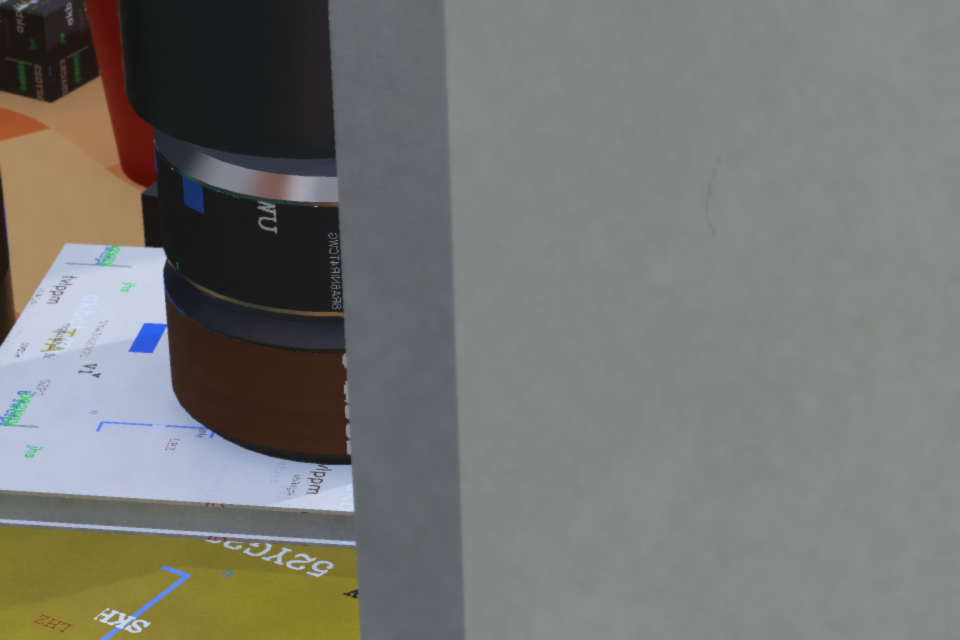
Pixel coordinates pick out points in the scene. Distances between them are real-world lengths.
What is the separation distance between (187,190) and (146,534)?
76 mm

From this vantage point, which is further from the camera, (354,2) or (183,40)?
(183,40)

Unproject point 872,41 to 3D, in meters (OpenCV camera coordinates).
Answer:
(0.045, -0.032, 0.366)

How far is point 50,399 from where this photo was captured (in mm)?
742

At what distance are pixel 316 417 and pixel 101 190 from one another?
267mm

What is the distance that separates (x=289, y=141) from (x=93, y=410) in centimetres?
9.1

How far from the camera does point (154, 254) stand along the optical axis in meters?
0.81

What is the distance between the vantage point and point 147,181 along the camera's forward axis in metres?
0.95

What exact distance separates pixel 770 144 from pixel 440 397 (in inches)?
1.91

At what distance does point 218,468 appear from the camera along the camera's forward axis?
28.04 inches

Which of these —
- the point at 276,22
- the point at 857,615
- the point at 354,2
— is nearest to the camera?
the point at 354,2

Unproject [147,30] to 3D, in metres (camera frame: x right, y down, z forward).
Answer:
(-0.072, -0.062, 0.694)

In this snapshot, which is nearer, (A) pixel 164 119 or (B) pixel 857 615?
(B) pixel 857 615

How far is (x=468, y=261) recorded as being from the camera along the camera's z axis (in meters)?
0.34

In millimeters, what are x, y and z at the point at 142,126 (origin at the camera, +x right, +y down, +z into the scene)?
(-98, -56, 939)

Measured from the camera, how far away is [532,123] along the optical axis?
33.6 centimetres

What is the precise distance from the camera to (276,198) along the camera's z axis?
68.0 centimetres

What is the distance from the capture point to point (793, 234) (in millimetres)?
369

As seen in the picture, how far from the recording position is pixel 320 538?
0.70 m

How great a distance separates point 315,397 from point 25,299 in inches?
8.29

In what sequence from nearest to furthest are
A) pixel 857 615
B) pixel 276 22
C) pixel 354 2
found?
pixel 354 2, pixel 857 615, pixel 276 22

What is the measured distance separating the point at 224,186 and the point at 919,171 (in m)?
0.32
